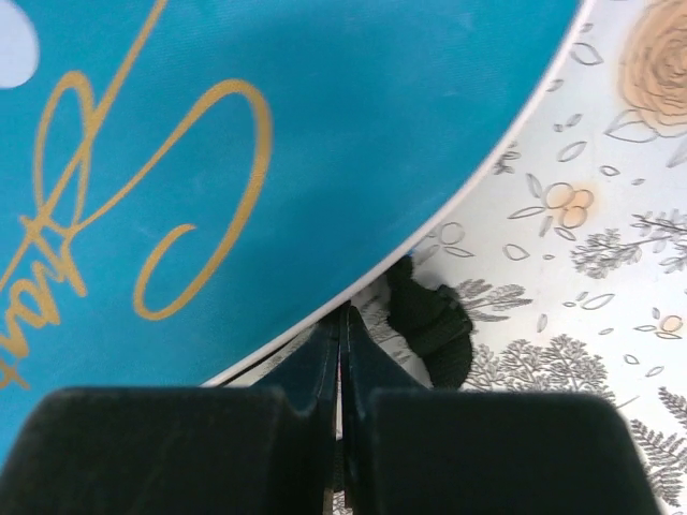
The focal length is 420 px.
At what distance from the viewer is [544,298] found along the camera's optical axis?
15.1 cm

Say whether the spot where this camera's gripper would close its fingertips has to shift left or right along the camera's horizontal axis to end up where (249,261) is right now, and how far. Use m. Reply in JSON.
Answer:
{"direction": "left", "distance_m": 0.027}

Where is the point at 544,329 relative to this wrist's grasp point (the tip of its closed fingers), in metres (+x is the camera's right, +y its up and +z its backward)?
(0.076, -0.006, -0.007)

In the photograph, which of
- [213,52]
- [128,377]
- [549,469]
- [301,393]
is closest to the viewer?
[549,469]

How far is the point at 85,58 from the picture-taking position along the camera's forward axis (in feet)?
0.38

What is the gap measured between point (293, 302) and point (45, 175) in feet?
0.27

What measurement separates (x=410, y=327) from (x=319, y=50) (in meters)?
0.09

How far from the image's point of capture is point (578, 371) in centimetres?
16.4

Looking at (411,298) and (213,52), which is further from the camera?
(411,298)

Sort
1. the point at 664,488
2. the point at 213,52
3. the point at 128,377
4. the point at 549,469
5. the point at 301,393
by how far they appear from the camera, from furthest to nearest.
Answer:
the point at 664,488 → the point at 128,377 → the point at 213,52 → the point at 301,393 → the point at 549,469

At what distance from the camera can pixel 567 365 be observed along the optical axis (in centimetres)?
16.2

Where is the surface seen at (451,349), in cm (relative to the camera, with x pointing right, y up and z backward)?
(3.9, -3.1, -15.2)

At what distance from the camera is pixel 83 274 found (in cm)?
13.2

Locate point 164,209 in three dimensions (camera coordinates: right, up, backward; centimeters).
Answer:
(-5.3, 1.6, -12.5)

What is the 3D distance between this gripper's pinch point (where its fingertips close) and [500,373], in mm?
68

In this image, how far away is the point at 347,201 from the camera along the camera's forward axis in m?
0.12

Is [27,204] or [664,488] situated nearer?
[27,204]

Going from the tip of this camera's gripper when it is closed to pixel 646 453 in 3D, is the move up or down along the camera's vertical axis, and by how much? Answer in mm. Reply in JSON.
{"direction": "down", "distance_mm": 64}

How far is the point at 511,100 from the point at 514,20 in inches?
0.77

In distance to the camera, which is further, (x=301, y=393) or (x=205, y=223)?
(x=205, y=223)

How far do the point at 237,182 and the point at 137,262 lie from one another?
0.04 metres

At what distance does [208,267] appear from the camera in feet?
0.42

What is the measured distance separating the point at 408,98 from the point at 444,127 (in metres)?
0.01

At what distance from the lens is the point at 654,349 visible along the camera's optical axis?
160 mm

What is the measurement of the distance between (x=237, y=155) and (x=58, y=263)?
0.224 ft

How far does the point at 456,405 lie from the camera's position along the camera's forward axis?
34 mm

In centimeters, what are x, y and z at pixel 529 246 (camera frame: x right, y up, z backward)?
(6.4, 0.5, -14.4)
